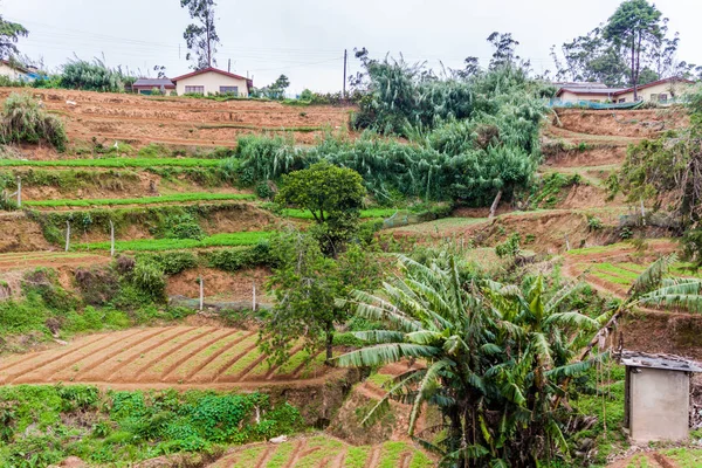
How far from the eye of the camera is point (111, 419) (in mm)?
15398

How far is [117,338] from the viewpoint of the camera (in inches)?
796

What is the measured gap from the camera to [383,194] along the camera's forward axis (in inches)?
1448

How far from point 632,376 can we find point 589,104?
126ft

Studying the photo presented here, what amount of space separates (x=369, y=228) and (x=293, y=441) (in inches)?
595

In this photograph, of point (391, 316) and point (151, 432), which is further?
point (151, 432)

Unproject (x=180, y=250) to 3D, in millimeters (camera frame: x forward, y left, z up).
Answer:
(26406, 7893, -787)

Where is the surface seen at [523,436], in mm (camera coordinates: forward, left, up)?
(10891, -3300, -3882)

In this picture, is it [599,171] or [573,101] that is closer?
[599,171]

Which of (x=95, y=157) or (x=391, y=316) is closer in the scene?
(x=391, y=316)

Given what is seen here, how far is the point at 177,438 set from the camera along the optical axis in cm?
1484

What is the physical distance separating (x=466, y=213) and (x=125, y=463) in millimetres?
26624

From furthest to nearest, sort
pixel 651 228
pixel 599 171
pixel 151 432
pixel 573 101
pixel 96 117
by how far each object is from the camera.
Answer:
1. pixel 573 101
2. pixel 96 117
3. pixel 599 171
4. pixel 651 228
5. pixel 151 432

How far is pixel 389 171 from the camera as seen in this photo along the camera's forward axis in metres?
37.8

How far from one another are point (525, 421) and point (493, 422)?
780 mm

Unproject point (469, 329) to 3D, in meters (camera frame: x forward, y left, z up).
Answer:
(10.48, -2.19, -1.76)

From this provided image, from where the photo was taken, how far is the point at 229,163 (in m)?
36.1

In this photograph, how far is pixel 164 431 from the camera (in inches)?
592

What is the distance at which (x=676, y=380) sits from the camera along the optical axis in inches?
447

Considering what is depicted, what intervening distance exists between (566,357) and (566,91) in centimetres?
4448

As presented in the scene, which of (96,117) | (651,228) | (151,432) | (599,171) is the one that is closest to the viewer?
(151,432)

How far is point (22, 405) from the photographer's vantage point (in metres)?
15.2

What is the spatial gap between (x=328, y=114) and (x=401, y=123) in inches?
266
